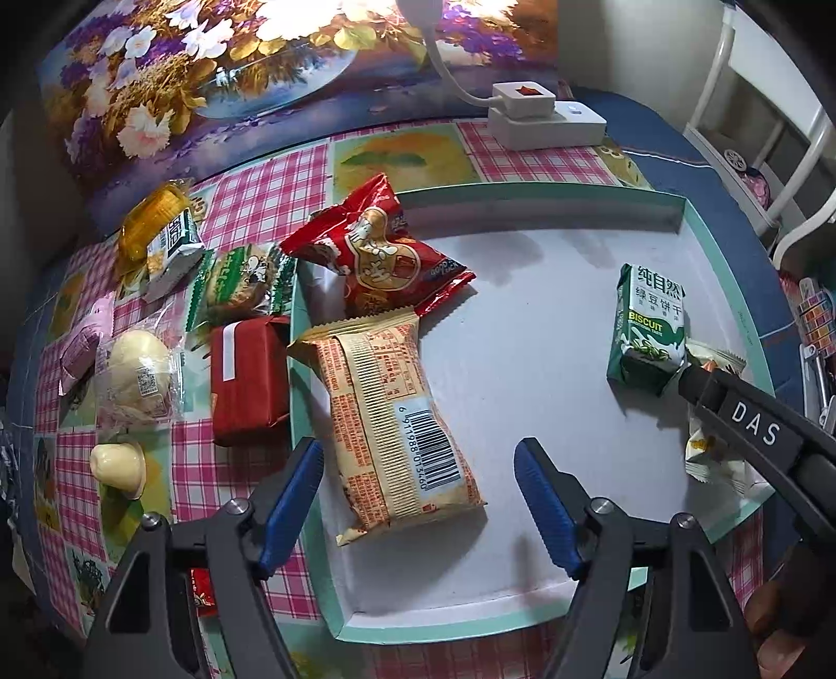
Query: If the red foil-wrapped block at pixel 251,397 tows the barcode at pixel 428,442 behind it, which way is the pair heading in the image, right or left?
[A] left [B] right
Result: [A] left
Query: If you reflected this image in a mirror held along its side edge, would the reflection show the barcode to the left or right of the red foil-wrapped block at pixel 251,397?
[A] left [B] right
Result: [A] left
